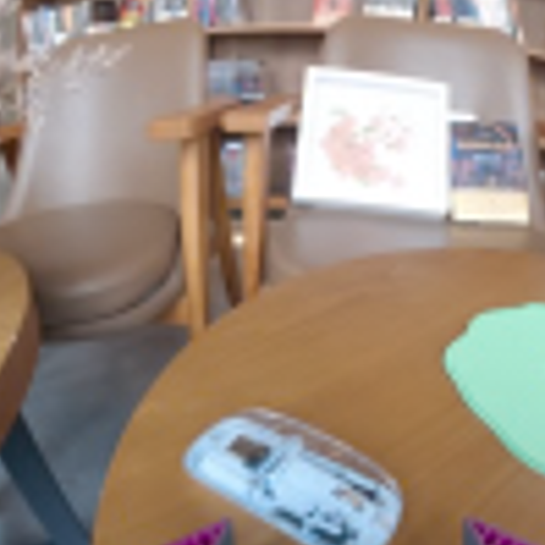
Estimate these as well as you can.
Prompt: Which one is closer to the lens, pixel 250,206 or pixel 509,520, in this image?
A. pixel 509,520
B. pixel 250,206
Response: A

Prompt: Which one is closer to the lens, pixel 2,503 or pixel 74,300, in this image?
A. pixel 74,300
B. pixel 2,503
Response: A

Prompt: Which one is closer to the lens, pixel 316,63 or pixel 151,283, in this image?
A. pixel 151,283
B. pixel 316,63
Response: A

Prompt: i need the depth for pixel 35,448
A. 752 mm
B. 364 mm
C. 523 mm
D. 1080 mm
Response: C

